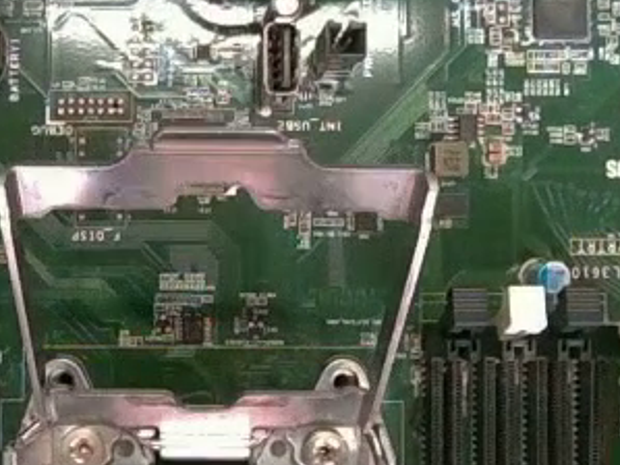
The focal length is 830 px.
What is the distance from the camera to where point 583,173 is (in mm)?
176

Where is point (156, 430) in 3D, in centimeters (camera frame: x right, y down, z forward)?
(-2.9, 3.8, 15.3)

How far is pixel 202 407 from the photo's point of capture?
157mm

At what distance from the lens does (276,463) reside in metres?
0.159

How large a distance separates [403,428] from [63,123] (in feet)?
0.297

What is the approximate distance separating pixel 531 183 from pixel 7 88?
0.350 feet

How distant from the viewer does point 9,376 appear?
0.507ft

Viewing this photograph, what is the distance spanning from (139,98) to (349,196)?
46 millimetres

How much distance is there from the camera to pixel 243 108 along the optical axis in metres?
0.167

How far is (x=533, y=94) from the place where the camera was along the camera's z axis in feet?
0.578

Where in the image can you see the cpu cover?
[216, 160]

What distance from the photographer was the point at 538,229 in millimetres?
174

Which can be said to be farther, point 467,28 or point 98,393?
point 467,28

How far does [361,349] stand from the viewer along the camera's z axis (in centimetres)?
16.6

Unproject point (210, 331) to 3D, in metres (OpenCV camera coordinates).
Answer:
(-0.020, 0.019, 0.162)

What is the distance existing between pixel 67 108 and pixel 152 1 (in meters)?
0.028
